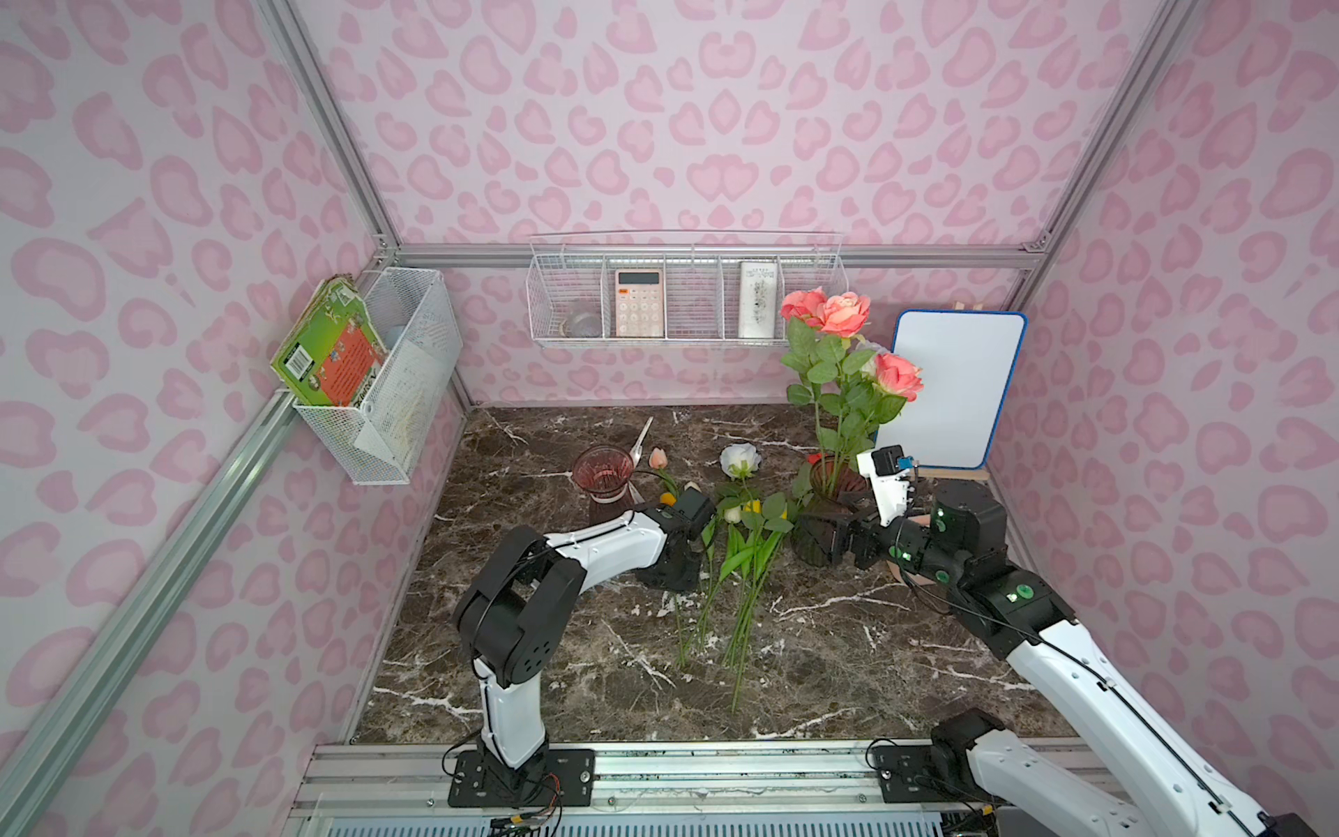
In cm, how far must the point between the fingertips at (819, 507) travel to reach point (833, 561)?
10.2
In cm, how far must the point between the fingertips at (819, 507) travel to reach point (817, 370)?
19.8
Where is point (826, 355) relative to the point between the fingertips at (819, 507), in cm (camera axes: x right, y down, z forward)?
1.6, -21.4, 2.1
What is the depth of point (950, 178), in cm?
89.2
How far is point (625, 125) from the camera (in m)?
0.83
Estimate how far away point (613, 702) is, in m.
0.82
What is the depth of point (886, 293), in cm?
106.0
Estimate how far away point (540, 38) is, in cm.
74.5
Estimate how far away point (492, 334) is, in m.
1.13
